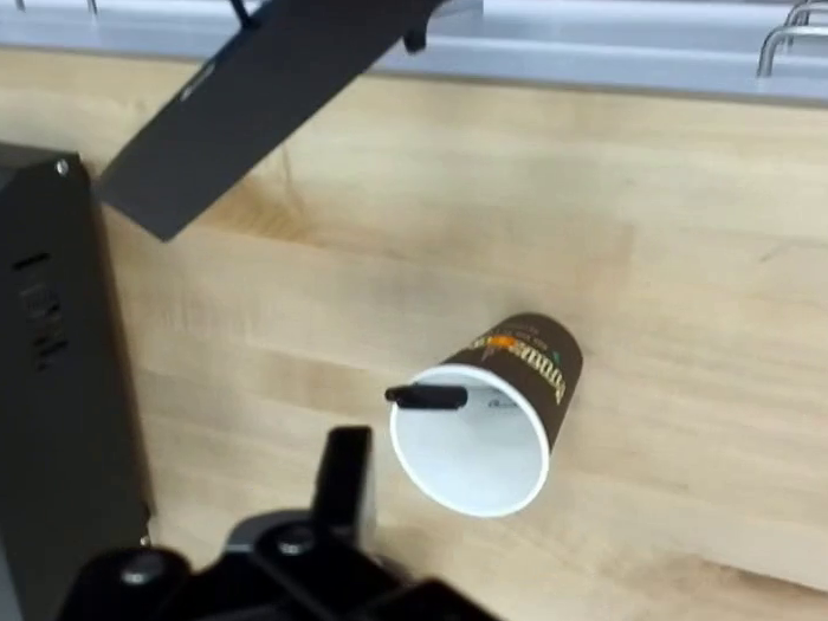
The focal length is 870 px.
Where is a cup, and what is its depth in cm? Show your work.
Position in the image: (482, 406)
Edges: (410, 478), (581, 371)
Size in pixels = √((581 − 410)² + (478 − 371)²) = 202 px
Real size ≈ 11.4 cm
Depth = focal length × real size / size in pixels = 870 × 11.4 / 202 = 49.1 cm
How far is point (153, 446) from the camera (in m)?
0.724
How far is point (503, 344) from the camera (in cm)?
46.1
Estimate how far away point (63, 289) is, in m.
0.614
